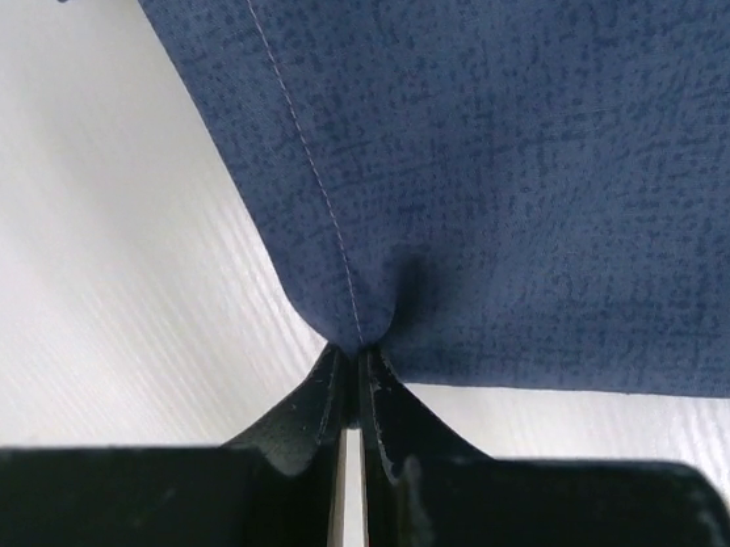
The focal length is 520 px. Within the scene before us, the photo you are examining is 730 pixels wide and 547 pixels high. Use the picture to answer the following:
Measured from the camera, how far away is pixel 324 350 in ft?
0.424

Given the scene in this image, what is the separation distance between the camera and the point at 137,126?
132 millimetres

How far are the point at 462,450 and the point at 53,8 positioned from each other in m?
0.136

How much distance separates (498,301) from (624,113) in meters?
0.050

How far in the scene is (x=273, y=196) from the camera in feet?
0.418

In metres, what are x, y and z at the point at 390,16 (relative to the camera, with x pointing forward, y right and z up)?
(0.106, 0.005, 0.053)

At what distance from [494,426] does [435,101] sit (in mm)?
94

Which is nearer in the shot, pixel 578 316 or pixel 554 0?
pixel 554 0

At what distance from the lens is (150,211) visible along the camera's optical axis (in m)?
0.144

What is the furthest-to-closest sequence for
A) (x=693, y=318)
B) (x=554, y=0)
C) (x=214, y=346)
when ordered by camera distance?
(x=214, y=346) > (x=693, y=318) > (x=554, y=0)

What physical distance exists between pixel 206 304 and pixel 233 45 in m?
0.075

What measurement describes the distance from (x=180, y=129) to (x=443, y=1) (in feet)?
0.232

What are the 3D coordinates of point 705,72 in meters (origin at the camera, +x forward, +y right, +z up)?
(0.098, 0.066, 0.039)

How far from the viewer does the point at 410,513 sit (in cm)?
3.3

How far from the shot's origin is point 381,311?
13.2 centimetres

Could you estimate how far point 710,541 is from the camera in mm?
31

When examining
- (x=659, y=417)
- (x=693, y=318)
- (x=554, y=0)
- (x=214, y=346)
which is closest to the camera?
(x=554, y=0)

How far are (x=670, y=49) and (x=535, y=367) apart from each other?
7.9 centimetres

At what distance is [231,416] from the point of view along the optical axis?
0.175 m

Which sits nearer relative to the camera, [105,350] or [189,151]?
[189,151]

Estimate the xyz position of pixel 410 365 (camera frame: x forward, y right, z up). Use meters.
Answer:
(0.142, 0.013, -0.025)

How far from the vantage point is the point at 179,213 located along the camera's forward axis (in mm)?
142

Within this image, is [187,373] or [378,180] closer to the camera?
[378,180]
